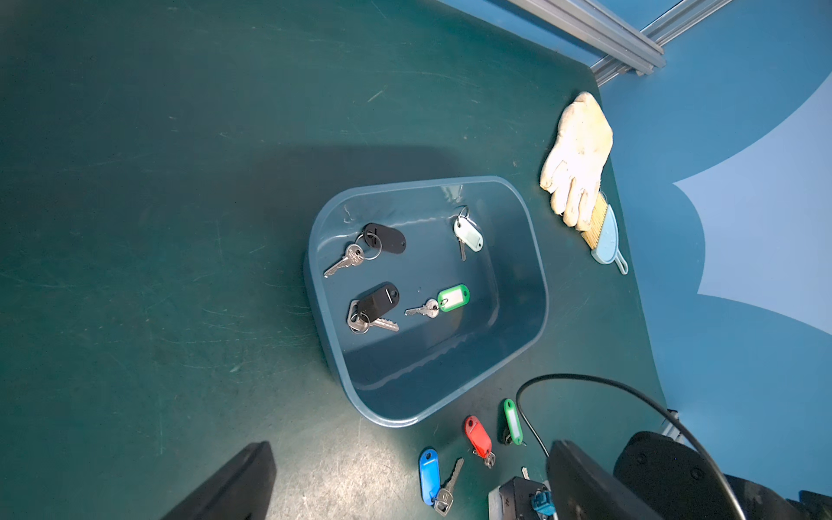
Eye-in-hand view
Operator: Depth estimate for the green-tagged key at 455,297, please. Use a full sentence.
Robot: From the viewpoint of this photo, the green-tagged key at 455,297 is 322mm away.
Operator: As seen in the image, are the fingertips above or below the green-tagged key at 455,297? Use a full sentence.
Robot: The fingertips appear below the green-tagged key at 455,297 in the image.
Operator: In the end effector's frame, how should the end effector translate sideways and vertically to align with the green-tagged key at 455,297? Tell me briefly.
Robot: Shift 48mm right and 79mm down.
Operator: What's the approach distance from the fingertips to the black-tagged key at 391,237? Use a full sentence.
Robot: To be level with the black-tagged key at 391,237, the gripper must still advance 208mm.
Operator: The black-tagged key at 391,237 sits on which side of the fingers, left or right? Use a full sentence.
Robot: With respect to the fingers, the black-tagged key at 391,237 is located on the left.
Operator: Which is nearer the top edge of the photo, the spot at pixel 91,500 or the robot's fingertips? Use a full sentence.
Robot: The robot's fingertips are nearer the top of the photo than the spot at pixel 91,500.
